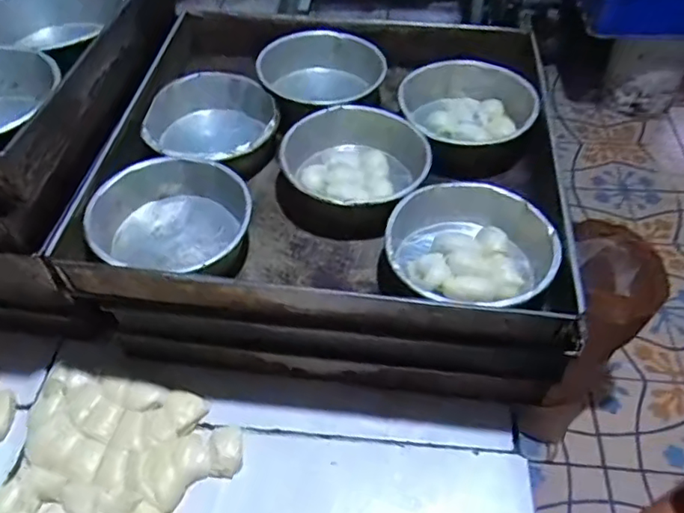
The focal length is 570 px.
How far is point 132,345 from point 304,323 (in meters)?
0.212

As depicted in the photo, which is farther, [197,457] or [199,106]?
[199,106]

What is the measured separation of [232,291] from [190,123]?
305mm

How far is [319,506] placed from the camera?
0.522 meters

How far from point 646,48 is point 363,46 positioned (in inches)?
75.55

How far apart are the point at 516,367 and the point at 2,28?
66.6cm

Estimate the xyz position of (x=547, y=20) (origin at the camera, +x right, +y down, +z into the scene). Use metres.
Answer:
(0.864, -0.997, 2.515)

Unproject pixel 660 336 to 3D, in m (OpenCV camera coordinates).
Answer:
(0.882, 0.225, 1.651)

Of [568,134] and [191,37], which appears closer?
[191,37]

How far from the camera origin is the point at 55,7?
2.090ft

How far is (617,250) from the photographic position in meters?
1.248

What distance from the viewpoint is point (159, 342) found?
58.8cm

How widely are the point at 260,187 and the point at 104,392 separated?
274 millimetres

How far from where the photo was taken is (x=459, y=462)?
21.83 inches

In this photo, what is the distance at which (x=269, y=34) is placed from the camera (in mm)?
790

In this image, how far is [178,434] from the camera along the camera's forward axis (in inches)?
21.92

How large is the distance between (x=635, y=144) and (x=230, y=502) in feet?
7.053

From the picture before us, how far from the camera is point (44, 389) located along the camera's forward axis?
57.7 cm

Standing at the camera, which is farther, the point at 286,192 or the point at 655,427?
the point at 655,427

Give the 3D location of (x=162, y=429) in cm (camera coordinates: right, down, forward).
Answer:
(-17.9, 17.3, 55.9)

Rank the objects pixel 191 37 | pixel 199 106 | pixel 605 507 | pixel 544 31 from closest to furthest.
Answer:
1. pixel 199 106
2. pixel 191 37
3. pixel 605 507
4. pixel 544 31

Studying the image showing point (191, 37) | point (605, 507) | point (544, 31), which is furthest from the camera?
point (544, 31)

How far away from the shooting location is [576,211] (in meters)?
1.912
